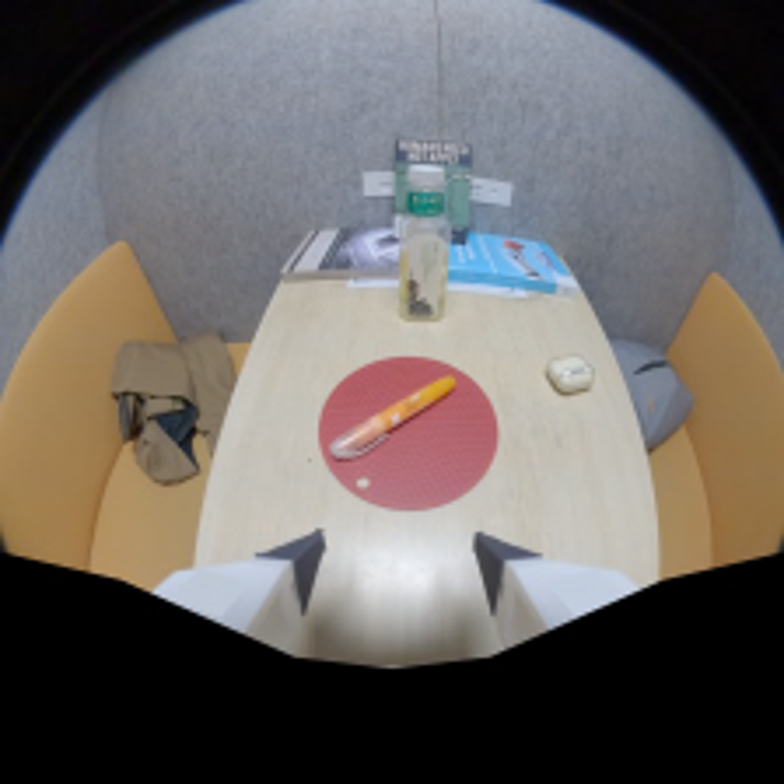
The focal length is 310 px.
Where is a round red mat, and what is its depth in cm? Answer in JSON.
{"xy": [439, 463], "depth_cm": 26.5}
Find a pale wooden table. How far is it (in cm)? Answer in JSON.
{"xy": [561, 491], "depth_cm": 24.2}
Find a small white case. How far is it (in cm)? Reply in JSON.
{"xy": [568, 372], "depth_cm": 30.6}
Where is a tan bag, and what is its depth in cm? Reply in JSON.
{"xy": [166, 400], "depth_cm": 56.1}
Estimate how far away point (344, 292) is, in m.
0.447
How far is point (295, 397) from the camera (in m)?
0.318
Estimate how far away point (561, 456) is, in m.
0.265
